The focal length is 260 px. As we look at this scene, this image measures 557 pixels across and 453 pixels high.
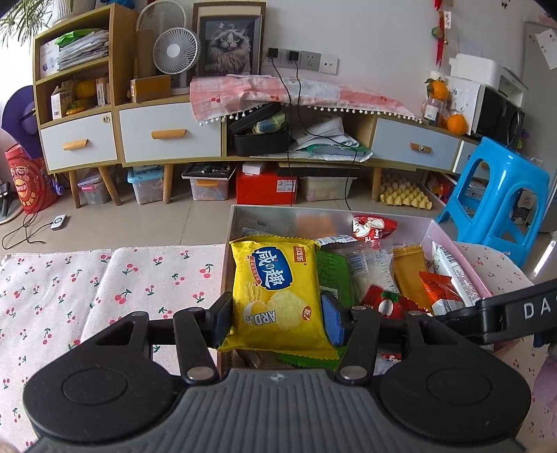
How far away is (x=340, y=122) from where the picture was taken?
88.8 cm

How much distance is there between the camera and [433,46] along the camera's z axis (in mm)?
853

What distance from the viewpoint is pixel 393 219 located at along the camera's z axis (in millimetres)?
286

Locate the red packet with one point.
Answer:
[386, 303]

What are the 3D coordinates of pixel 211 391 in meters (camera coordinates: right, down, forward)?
(-0.015, 0.037, 0.052)

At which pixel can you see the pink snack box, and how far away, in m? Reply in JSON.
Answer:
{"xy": [296, 213], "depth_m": 0.272}

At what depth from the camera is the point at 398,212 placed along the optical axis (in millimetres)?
1036

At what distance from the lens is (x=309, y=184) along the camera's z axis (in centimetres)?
98.5

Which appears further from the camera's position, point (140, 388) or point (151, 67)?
point (151, 67)

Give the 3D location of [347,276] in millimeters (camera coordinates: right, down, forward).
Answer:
(55, 31, 193)

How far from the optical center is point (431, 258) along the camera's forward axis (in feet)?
0.939

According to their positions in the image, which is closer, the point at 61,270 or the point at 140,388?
the point at 140,388

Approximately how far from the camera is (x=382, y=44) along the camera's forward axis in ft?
2.847

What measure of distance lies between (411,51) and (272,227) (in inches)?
49.36

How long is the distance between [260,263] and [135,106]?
2.725 feet

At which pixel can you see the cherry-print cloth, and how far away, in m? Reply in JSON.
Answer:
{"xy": [104, 279], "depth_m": 0.219}

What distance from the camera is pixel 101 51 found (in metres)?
0.535

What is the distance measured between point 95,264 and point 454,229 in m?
1.235

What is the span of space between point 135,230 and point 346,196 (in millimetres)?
851

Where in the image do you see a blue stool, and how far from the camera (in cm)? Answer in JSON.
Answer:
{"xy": [498, 202], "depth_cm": 62.6}

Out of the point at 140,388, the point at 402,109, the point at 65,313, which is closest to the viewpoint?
the point at 140,388

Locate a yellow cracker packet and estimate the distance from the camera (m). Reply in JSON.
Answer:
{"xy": [274, 293], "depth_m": 0.139}
